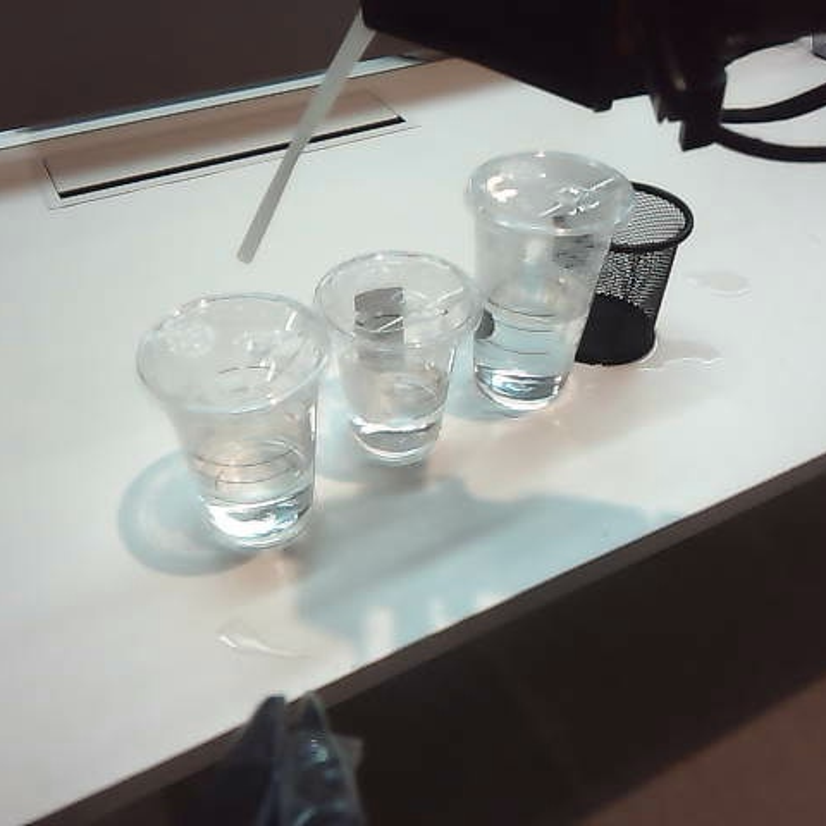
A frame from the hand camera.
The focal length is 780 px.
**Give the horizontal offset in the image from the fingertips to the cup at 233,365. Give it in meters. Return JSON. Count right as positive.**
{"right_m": -0.059}

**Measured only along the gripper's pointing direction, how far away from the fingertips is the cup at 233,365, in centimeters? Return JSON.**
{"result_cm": 28.1}

